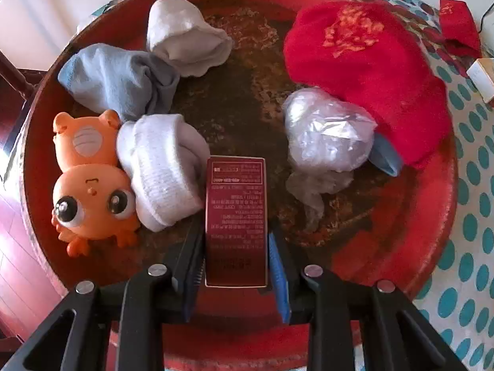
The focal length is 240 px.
Operator: Bucketing x into two bins where bin 0 is the right half, which does the part of the round red tray at (387, 227) fall in, column 0 or column 1?
Robot: column 0
Operator: If the camera swivels sideways, in which direction, left or right, is the orange toy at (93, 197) lost before it is ever centred?
Robot: right
